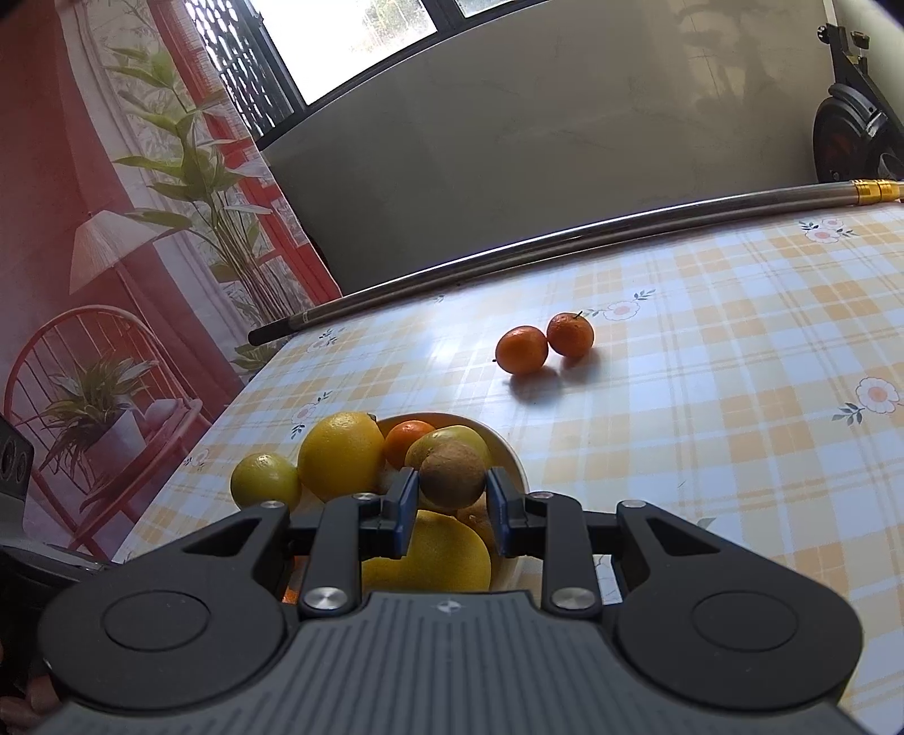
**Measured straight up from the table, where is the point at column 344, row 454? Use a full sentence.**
Relative to the table, the height of the point at column 344, row 454 is 44 mm.

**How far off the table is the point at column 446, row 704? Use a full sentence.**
The point at column 446, row 704 is 131 mm above the table.

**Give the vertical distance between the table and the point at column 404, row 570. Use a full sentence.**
Measured up from the table, the point at column 404, row 570 is at 53 mm.

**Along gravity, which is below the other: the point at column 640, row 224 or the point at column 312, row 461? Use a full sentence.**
Of the point at column 640, row 224 and the point at column 312, row 461, the point at column 640, row 224 is lower.

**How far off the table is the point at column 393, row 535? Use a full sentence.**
Measured up from the table, the point at column 393, row 535 is at 106 mm.

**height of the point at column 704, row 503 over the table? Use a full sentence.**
The point at column 704, row 503 is 0 mm above the table.

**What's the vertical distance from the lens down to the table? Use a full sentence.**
The camera is 177 mm above the table.

